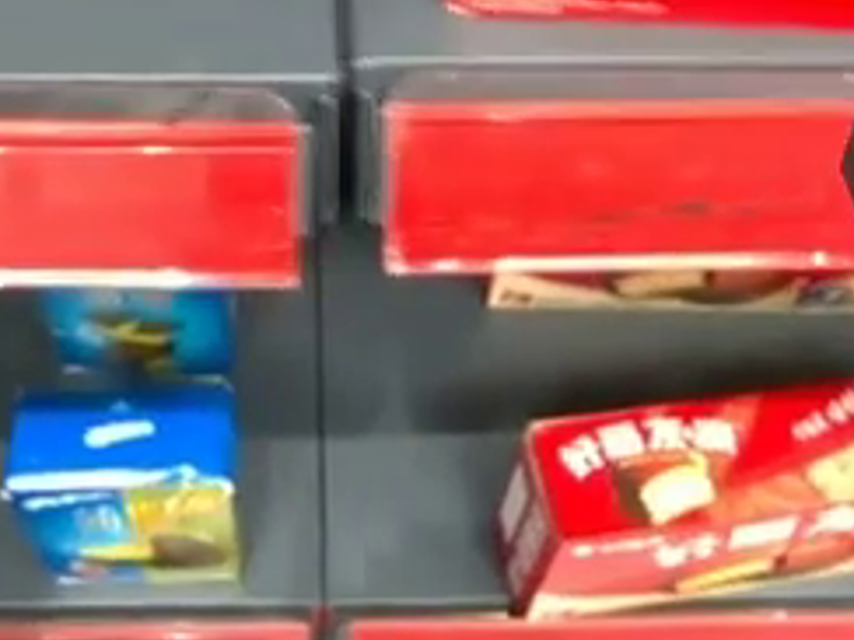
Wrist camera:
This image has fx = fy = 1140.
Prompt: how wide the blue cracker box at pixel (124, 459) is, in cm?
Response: 10 centimetres.

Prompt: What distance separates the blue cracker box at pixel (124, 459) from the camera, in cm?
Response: 50 centimetres.

